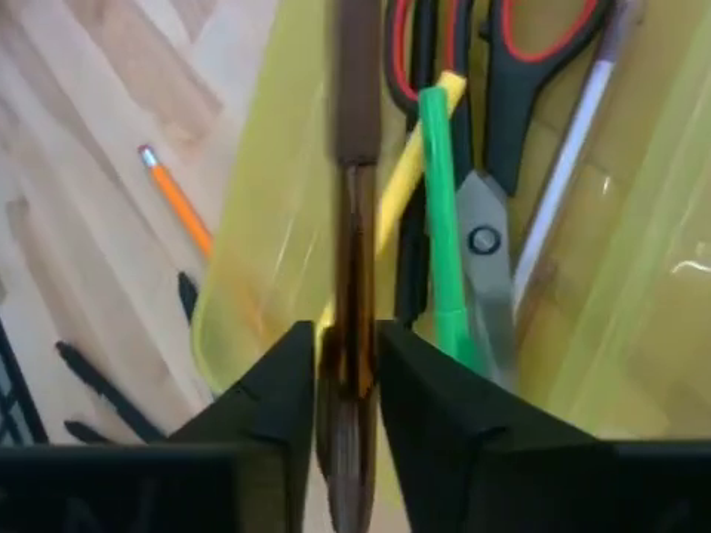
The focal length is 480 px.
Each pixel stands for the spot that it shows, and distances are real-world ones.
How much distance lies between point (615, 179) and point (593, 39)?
1.83 inches

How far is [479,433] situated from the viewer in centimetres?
6.3

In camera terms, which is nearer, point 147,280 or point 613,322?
point 613,322

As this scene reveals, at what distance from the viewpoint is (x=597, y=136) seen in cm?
17.3

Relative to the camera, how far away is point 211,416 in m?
0.06

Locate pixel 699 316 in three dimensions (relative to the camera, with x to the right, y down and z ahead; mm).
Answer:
(106, 15, 159)

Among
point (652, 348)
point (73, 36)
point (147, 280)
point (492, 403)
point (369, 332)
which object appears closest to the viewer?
point (492, 403)

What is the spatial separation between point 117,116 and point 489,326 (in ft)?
0.90

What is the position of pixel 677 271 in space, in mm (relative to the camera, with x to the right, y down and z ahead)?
(101, 2, 162)

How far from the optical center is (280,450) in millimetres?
56

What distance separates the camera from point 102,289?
12.13 inches

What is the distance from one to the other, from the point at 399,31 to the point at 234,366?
17.6 cm

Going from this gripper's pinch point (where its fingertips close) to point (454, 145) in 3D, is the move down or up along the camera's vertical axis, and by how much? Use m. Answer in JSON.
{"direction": "up", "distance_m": 0.060}

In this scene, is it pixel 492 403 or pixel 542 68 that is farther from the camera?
pixel 542 68

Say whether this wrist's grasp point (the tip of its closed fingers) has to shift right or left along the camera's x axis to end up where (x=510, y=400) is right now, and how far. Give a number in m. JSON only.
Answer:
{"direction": "right", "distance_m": 0.022}

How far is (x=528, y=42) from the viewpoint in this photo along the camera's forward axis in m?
0.18

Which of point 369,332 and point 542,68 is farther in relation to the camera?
point 542,68

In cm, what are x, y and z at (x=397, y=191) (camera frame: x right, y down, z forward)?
(1.5, -2.7, 17.6)

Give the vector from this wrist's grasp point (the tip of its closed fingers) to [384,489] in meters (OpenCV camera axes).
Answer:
(0.012, 0.076, 0.098)

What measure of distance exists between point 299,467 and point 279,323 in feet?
0.54

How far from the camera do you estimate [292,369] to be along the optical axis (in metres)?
0.08

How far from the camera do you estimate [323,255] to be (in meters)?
0.23

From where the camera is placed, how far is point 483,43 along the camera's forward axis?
18.8 centimetres

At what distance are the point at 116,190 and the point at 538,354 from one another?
268mm

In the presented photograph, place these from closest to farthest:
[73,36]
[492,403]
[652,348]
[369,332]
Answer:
1. [492,403]
2. [369,332]
3. [652,348]
4. [73,36]

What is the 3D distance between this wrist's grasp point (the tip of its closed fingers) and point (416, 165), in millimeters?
87

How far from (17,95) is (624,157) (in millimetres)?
434
